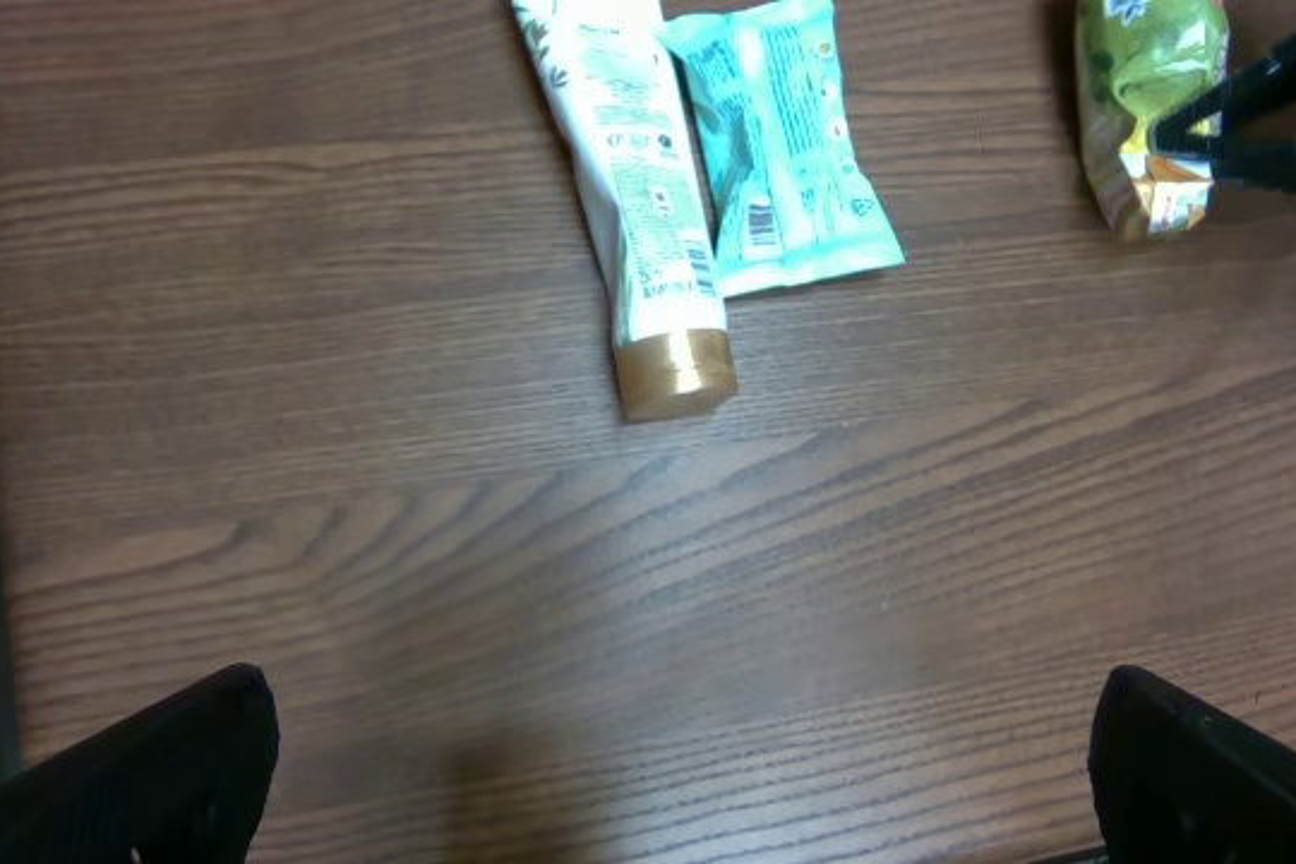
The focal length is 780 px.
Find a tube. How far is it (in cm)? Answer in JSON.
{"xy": [589, 37], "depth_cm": 33.3}
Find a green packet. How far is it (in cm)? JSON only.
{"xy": [807, 231], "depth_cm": 34.1}
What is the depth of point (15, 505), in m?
0.318
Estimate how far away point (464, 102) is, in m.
0.354
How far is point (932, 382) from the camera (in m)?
0.365
